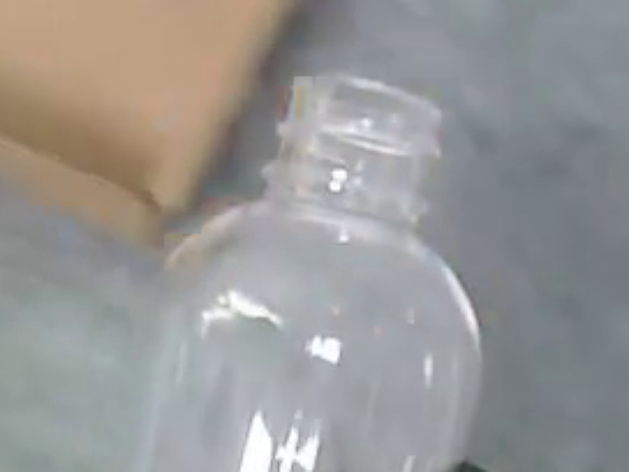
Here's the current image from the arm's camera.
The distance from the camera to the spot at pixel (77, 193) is 10.2 inches.
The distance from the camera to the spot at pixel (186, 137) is 10.9 inches.
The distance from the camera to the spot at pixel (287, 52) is 11.8 inches.
